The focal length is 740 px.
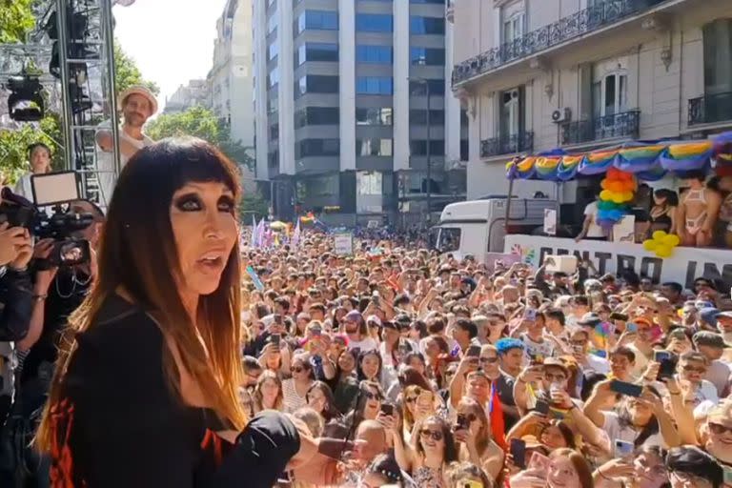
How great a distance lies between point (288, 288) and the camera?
1111cm

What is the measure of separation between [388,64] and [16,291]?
182ft

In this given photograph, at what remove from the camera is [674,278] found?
11.3m

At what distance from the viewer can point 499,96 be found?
2828 cm

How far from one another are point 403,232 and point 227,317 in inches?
1309

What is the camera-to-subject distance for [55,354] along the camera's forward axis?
2.73 metres

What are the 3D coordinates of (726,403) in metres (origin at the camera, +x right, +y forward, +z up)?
(1.91, 3.91, -0.84)

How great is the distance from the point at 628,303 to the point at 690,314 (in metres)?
1.03

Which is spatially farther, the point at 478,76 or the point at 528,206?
the point at 478,76

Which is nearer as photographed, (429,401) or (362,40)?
(429,401)

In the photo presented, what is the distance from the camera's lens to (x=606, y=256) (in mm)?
12875

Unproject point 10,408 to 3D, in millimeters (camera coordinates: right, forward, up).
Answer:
(-1175, 2439, -542)

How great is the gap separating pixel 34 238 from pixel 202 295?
4.85 feet

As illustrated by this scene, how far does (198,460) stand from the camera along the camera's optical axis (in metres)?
1.35

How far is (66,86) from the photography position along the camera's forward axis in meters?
7.71

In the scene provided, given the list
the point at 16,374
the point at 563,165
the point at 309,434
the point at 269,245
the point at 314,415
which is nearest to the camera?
the point at 309,434

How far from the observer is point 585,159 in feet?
46.8

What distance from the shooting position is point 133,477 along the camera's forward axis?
1243 mm

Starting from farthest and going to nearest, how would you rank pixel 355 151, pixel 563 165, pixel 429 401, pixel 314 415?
pixel 355 151 > pixel 563 165 > pixel 429 401 > pixel 314 415

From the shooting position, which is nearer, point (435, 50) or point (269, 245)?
point (269, 245)

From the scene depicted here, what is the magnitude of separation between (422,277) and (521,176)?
5.73 m

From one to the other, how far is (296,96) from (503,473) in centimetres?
5692

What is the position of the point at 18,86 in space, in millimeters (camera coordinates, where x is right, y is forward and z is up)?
(-4112, 8750, 1867)
